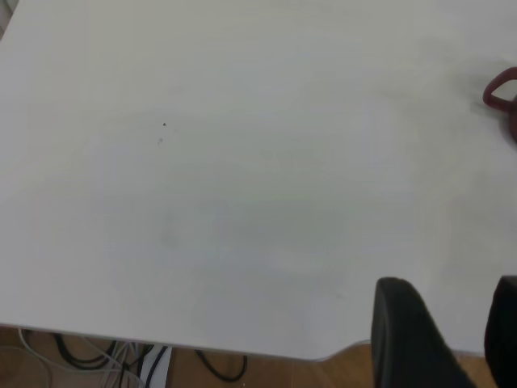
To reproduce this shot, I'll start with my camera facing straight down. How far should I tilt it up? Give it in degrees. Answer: 26
